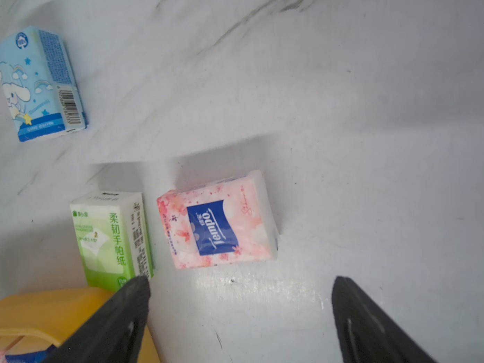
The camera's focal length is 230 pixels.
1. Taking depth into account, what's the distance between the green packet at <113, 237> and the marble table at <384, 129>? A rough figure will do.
20 cm or so.
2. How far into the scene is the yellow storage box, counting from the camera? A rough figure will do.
Looks like 20 cm.
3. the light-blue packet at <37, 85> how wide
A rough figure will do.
Somewhere near 6 cm.
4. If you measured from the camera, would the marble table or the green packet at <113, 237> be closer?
The marble table, it seems.
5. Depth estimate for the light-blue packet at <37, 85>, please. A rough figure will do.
18 cm from the camera.
